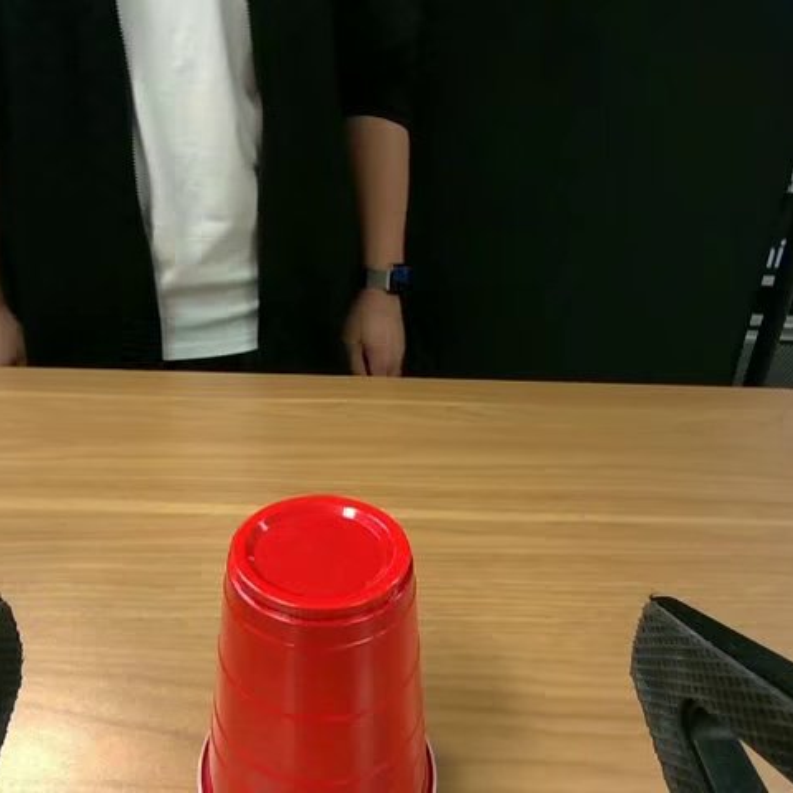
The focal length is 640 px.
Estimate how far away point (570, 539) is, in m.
0.409
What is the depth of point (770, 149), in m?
0.748
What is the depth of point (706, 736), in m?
0.080
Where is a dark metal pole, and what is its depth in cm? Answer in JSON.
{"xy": [790, 273], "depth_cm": 98.1}
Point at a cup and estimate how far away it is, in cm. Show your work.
Location: (318, 709)
Endpoints: (218, 644), (418, 644)
Apparent size = 418 - 218 = 200 px
Physical size ≈ 6.9 cm
Distance = focal length × physical size / apparent size = 640 × 6.9 / 200 = 22.1 cm
